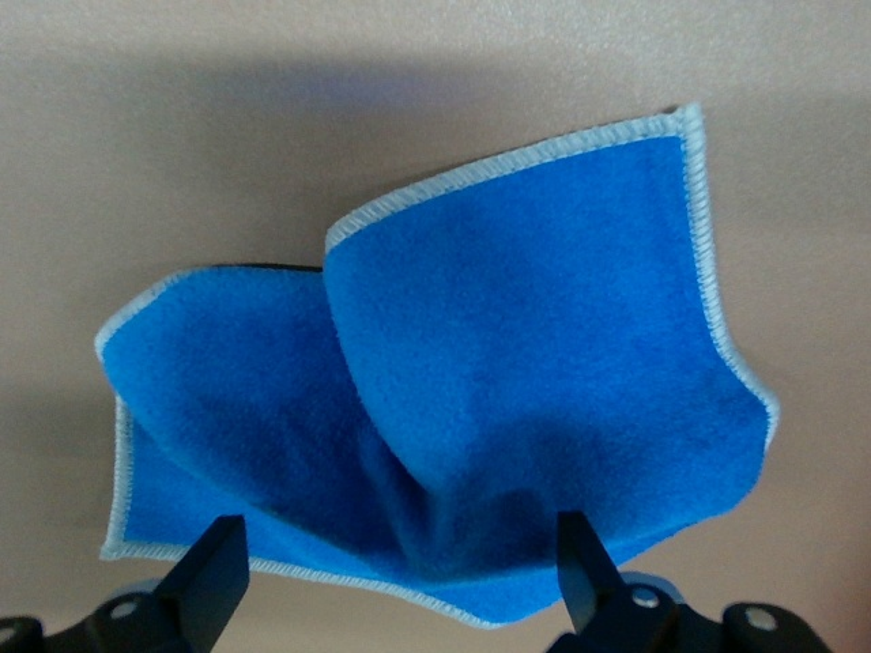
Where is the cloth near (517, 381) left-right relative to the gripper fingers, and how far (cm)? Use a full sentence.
Seen from the wrist camera, the cloth near (517, 381) is offset from the fingertips by 3.4 centimeters right.
